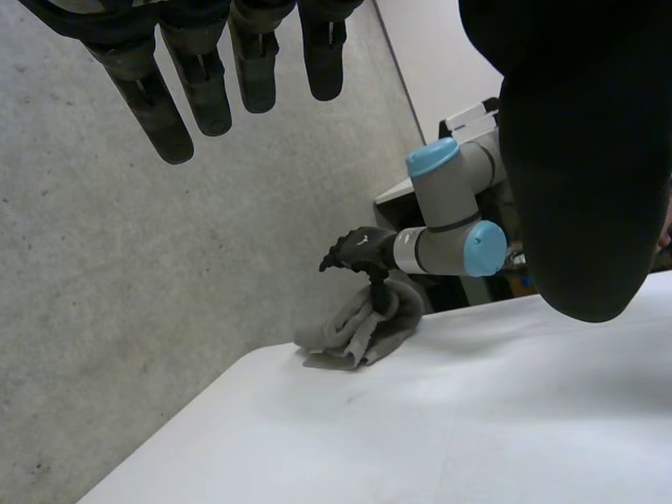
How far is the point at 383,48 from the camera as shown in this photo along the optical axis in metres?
2.421

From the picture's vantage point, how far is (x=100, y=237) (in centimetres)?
72.4

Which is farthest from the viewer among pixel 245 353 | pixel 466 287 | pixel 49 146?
pixel 466 287

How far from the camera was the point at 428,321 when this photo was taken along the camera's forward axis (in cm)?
69.6

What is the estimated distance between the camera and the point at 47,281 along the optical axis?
0.636m

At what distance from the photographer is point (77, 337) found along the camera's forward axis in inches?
25.63

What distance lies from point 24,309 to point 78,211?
0.185m

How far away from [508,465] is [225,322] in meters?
0.689

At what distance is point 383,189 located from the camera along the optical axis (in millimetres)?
1888

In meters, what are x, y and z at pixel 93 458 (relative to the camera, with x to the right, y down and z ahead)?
(-0.374, 0.313, 0.629)

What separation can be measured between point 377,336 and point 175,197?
53.2 centimetres

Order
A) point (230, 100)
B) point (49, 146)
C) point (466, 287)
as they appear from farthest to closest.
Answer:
1. point (466, 287)
2. point (230, 100)
3. point (49, 146)

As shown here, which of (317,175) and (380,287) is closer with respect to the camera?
(380,287)

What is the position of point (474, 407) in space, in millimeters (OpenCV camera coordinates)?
(148, 164, 442)

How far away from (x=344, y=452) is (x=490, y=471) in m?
0.165

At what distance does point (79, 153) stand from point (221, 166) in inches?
13.63

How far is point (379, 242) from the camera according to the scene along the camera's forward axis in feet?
2.031

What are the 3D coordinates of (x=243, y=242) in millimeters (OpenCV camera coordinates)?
(-234, -34, 1027)

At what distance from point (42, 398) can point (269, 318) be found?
0.519 m

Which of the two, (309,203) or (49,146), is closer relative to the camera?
(49,146)

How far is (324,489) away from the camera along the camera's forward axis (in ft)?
1.353

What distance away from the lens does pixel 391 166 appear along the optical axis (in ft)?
6.697

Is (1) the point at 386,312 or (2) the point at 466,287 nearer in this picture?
(1) the point at 386,312
